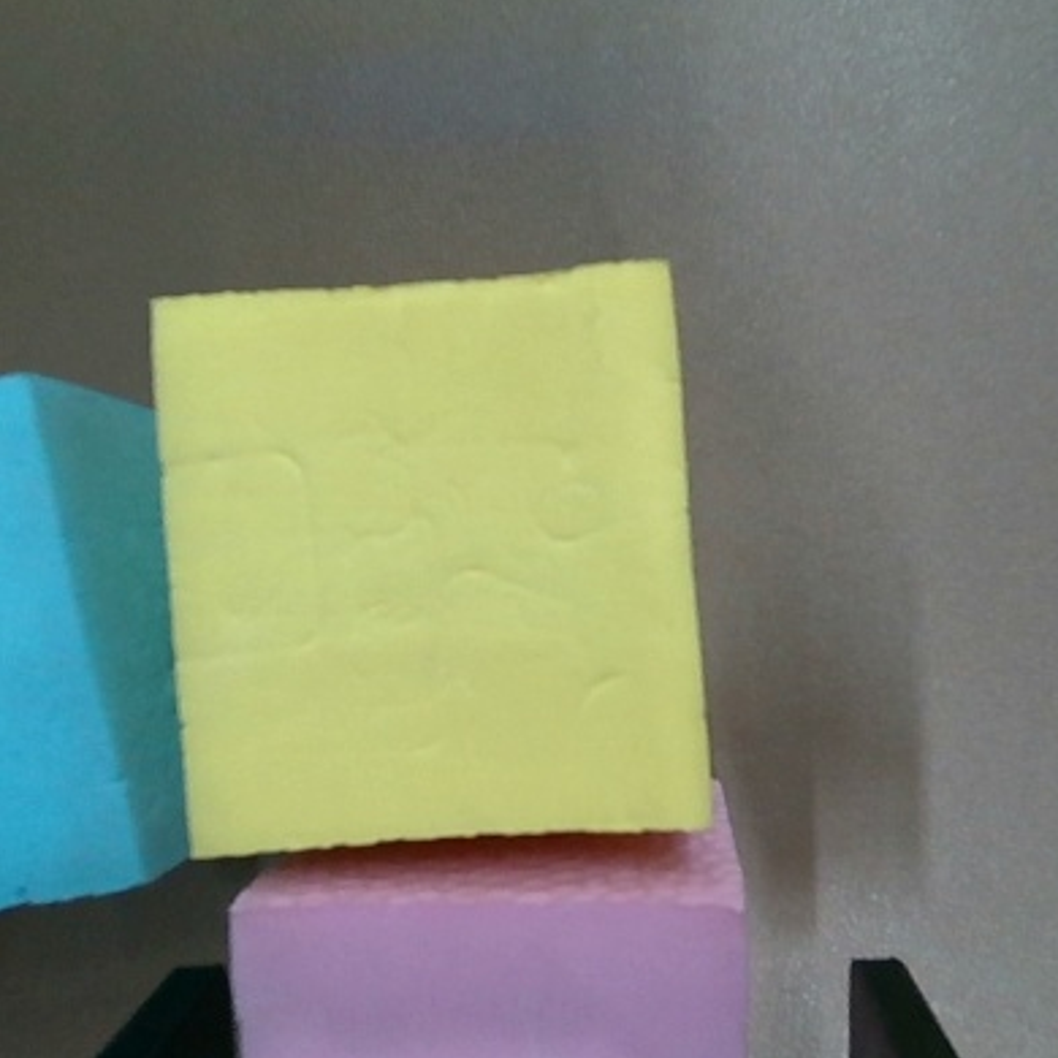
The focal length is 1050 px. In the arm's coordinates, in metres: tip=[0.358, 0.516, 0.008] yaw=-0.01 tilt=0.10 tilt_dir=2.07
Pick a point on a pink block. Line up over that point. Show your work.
Pink block: at (489, 1051)
Going straight down, the gripper lands at: (542, 975)
Error right in the picture ~ 0.000 m
Error up in the picture ~ 0.011 m, after correcting for the viewing angle (in raw pixels, the point is below the landing spot)
Picture right, in the arm's axes = (cos(yaw), sin(yaw)) = (cos(-0.01), sin(-0.01)) = (1.000, -0.010)
Picture up, in the arm's axes = (-sin(yaw), cos(yaw)) = (0.010, 1.000)
Move = error right * picture right + error up * picture up = 0.000 * (1.000, -0.010) + 0.011 * (0.010, 1.000) = (0.000, 0.011) m
Target = tip + move = (0.358, 0.516) + (0.000, 0.011) = (0.358, 0.527) m
Length of the move = sqrt(0.000**2 + 0.011**2) = 0.011 m
Lined up before the move (within 0.02 m)? 0.011 < 0.02, so yes
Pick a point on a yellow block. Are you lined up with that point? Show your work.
Yellow block: at (432, 562)
Going straight down, the gripper lands at: (542, 975)
Error right in the picture ~ -0.006 m
Error up in the picture ~ 0.065 m
Picture right, in the arm's axes = (cos(yaw), sin(yaw)) = (cos(-0.01), sin(-0.01)) = (1.000, -0.010)
Picture up, in the arm's axes = (-sin(yaw), cos(yaw)) = (0.010, 1.000)
Move = error right * picture right + error up * picture up = -0.006 * (1.000, -0.010) + 0.065 * (0.010, 1.000) = (-0.005, 0.065) m
Target = tip + move = (0.358, 0.516) + (-0.005, 0.065) = (0.353, 0.581) m
Length of the move = sqrt((-0.005)**2 + 0.065**2) = 0.065 m
Lined up (within 0.02 m)? 0.065 >= 0.02, so no
